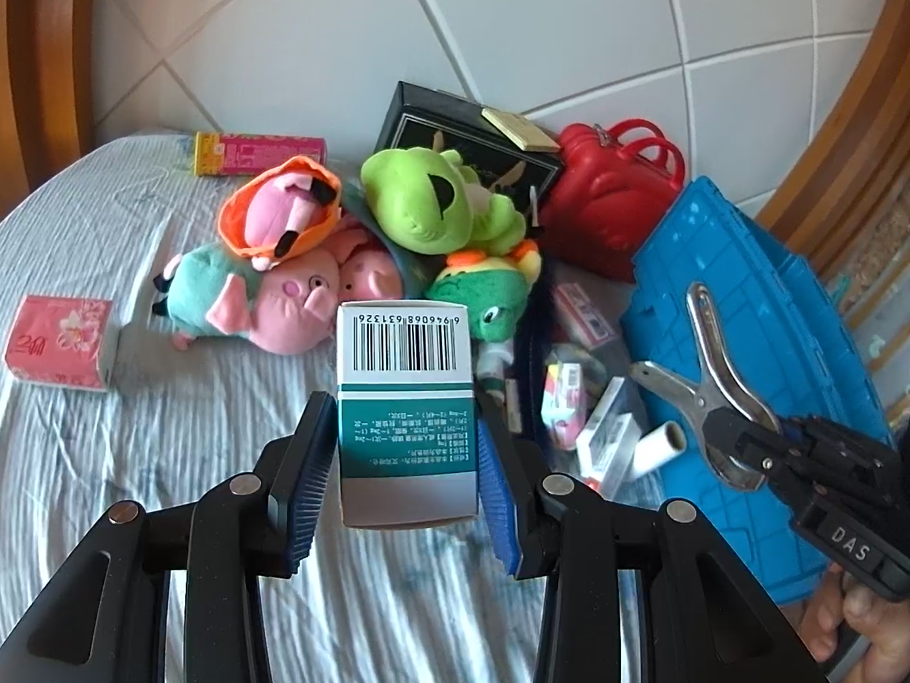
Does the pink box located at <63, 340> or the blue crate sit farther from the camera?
blue crate

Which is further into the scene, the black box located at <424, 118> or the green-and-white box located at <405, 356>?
black box

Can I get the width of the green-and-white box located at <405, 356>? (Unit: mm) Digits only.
34

